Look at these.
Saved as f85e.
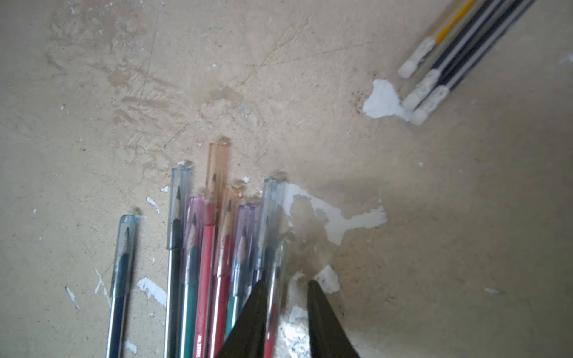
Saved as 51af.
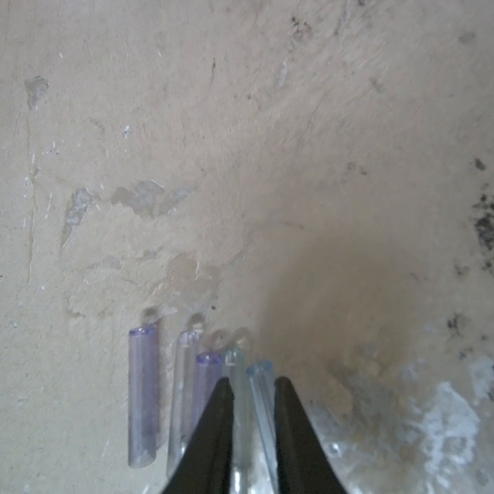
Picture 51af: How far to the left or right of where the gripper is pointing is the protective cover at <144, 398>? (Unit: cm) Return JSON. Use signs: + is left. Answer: {"left_cm": 4.5}
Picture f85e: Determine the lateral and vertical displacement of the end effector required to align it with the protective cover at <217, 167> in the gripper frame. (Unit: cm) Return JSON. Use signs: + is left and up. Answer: {"left_cm": 4.2, "up_cm": 3.9}
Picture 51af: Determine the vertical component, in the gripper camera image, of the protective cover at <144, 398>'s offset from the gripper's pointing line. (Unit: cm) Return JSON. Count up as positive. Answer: {"up_cm": -2.7}
